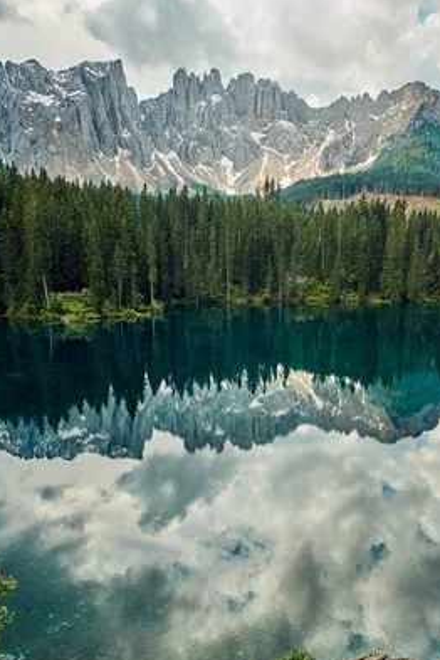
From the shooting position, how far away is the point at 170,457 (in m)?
29.0

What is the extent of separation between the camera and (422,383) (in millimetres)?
48391

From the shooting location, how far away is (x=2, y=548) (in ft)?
59.8

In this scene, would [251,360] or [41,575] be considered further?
[251,360]

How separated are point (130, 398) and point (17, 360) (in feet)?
64.7

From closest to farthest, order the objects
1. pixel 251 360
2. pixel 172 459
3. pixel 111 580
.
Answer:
pixel 111 580 → pixel 172 459 → pixel 251 360

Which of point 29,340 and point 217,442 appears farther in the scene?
point 29,340

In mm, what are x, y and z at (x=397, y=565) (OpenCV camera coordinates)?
(6827, 9086, 17062)

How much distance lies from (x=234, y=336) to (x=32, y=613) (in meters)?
61.7

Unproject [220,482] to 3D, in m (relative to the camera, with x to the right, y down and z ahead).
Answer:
(0.06, 8.46, 25.12)

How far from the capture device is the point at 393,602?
48.9 ft

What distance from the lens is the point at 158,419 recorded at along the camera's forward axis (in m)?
36.9

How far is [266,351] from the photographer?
64568 mm

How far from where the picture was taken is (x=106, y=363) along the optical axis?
54.5 metres

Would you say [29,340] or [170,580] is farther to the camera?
[29,340]

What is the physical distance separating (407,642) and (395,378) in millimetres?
40094

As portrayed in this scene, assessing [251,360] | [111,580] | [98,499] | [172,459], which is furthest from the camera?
[251,360]

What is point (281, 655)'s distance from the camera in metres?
12.4

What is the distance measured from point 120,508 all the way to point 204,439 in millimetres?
11112

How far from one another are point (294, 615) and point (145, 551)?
6808 mm

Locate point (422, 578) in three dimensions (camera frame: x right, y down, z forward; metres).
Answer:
(7.46, 9.18, 16.23)

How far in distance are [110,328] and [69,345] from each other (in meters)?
16.2

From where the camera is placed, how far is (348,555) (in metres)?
17.8
